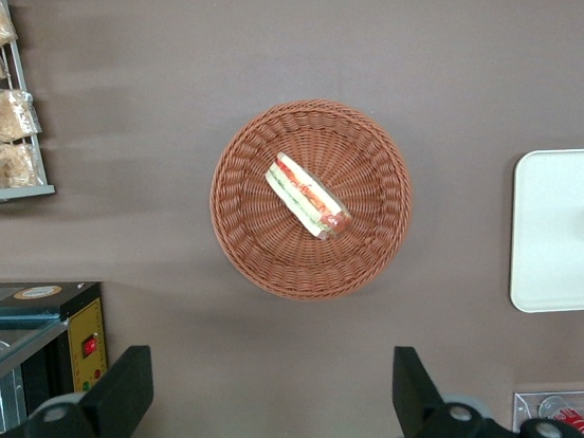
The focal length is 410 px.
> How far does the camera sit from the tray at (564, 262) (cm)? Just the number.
62.7
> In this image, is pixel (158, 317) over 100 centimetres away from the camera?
no
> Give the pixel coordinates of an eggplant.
no eggplant visible
